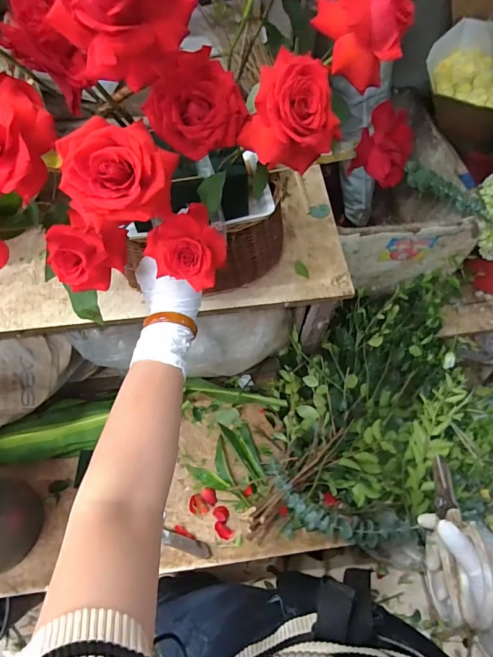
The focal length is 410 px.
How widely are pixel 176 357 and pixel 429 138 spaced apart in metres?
0.99

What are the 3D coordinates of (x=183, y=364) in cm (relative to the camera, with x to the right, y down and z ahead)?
(-6.7, 3.8, 43.1)

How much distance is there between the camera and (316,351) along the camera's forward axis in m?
0.92

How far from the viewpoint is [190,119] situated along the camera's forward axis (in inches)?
12.87

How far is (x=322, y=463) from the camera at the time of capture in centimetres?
85.4

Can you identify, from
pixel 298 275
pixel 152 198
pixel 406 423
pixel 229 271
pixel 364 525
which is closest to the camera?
pixel 152 198

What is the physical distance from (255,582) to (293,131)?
125.4 centimetres

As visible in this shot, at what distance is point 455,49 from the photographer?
0.91m

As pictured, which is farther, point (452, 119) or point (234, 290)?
point (452, 119)

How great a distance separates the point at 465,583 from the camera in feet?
1.26

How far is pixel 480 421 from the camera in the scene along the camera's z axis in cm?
100.3

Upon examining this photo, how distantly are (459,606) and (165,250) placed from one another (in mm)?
438

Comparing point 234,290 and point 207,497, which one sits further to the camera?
point 207,497

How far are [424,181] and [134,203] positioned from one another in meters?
0.88

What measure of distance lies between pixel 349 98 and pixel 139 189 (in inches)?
30.29

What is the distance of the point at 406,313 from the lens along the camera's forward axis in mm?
973

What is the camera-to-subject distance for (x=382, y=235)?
2.778ft

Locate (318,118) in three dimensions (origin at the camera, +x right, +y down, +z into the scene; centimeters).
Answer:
(5.5, -16.2, 31.1)

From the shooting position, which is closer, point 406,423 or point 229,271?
point 229,271

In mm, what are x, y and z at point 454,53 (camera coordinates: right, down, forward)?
(481, -637, 937)

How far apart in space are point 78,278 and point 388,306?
73.5 centimetres

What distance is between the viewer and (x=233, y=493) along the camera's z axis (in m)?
0.91

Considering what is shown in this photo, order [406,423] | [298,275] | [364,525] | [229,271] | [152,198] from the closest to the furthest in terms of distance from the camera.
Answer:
[152,198]
[229,271]
[298,275]
[364,525]
[406,423]
